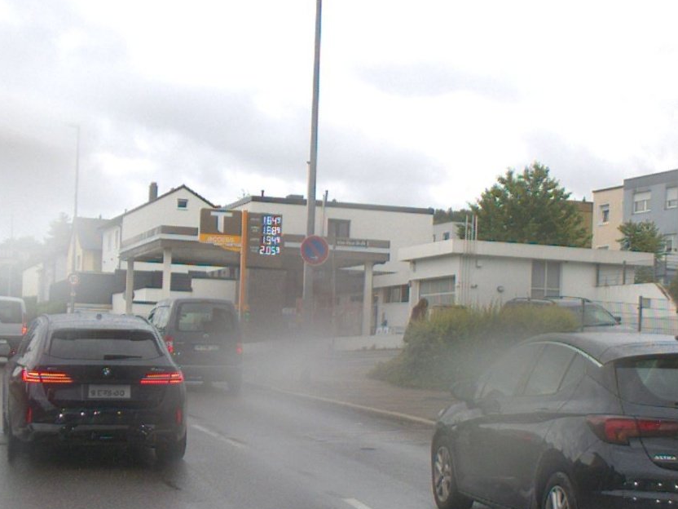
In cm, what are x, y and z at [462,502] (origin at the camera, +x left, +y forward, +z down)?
(-97, 1043, 187)

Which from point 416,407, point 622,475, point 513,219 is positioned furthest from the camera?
point 513,219

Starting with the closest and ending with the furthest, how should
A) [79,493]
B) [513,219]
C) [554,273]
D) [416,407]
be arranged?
[79,493]
[416,407]
[554,273]
[513,219]

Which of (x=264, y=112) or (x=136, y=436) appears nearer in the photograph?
(x=136, y=436)

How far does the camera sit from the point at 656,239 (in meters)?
66.0

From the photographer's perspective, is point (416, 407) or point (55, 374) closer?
point (55, 374)

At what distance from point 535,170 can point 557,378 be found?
2534 inches

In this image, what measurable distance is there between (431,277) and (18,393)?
4254cm

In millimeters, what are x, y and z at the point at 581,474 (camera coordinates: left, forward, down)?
(-1357, 7481, 1177)

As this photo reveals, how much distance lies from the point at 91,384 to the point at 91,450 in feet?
2.04

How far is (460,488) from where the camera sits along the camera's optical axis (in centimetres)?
1048

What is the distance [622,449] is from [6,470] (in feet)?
22.4

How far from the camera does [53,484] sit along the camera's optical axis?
12.4 m

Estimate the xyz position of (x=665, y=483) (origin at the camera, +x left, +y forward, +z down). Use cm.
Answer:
(-178, 734, 120)

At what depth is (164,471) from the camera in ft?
41.8

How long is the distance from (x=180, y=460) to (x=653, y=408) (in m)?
6.65

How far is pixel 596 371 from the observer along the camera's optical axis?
27.2 ft

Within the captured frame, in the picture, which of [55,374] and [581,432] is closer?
[581,432]

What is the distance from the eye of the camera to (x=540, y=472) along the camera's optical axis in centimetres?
748

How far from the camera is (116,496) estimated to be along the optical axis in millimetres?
10646

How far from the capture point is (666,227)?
263 ft

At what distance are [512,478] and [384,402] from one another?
1276cm

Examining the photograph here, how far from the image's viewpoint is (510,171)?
73.6 m
